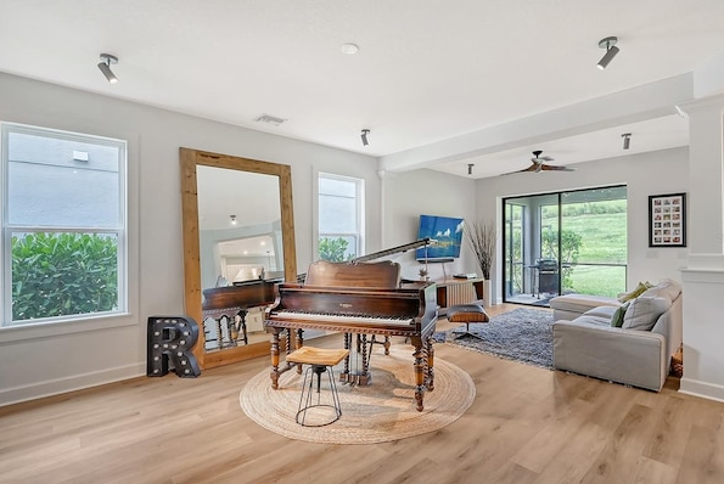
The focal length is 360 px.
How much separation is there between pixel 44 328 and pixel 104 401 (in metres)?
0.85

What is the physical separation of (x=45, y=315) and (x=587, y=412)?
4649mm

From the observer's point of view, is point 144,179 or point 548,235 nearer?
point 144,179

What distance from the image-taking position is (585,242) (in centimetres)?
673

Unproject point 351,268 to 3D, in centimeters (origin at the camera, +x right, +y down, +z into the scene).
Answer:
(-10, 24, 335)

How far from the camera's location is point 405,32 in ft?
7.86

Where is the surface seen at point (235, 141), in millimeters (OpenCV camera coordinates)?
(-1530, -1217, 4402)

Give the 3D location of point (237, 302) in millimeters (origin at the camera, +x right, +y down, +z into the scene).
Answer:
(-1464, 711, 4321)

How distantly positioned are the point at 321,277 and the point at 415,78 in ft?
6.47

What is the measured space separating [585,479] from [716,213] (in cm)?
247

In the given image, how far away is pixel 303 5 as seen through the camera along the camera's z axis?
2.15 m

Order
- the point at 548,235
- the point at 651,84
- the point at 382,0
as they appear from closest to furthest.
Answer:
the point at 382,0 → the point at 651,84 → the point at 548,235

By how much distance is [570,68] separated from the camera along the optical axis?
2868 mm

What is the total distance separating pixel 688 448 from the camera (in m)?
2.25

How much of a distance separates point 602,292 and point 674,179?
7.46 ft

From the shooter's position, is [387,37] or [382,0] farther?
[387,37]

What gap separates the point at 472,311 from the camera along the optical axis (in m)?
4.69

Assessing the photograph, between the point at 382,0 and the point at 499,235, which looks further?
the point at 499,235

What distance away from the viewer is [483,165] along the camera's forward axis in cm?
661

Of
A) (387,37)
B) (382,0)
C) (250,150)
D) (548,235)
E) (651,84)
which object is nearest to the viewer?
(382,0)

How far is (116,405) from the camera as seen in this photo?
3050 mm

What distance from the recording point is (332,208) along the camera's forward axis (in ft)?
17.9

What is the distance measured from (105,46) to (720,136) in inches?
191
